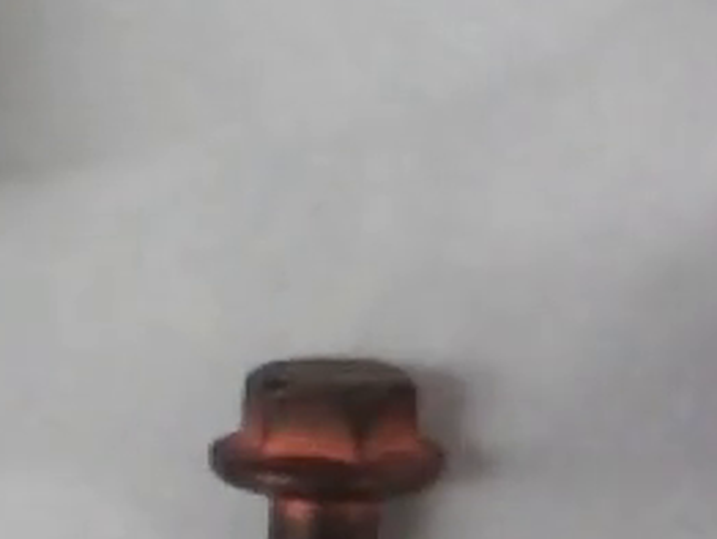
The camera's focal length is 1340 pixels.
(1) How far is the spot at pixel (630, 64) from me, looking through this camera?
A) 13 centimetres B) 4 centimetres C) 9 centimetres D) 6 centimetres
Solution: A)
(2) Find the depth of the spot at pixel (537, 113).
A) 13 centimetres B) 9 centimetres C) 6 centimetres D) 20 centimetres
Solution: A)
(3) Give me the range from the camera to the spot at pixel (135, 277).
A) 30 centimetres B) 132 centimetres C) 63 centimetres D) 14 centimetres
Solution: D)
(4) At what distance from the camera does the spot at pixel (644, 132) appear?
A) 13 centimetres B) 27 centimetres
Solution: A)
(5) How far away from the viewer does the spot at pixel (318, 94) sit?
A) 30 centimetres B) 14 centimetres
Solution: B)
